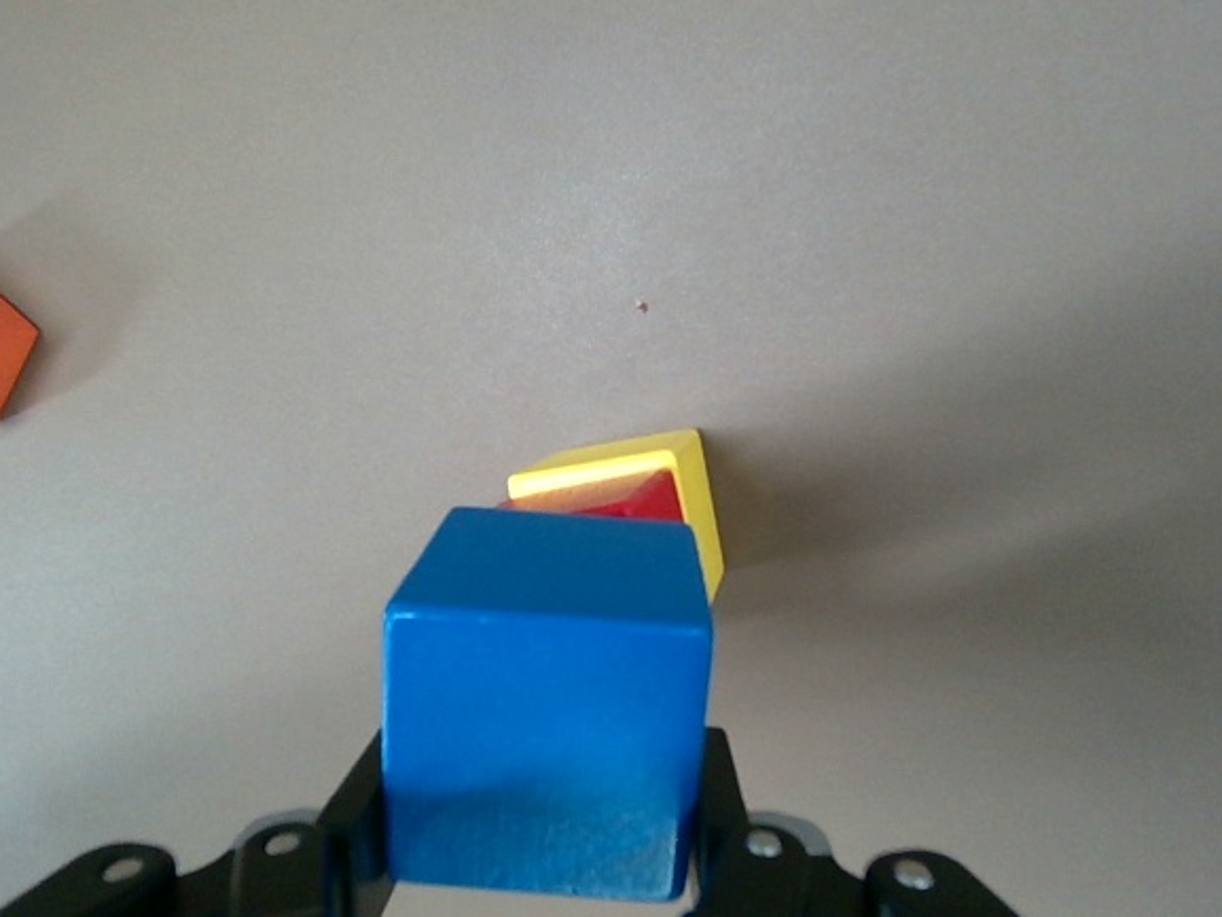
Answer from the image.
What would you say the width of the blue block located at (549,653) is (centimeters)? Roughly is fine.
5 cm

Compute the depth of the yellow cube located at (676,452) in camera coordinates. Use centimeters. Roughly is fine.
23 cm

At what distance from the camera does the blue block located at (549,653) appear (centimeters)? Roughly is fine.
13 cm

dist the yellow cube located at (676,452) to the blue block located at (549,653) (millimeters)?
109 mm

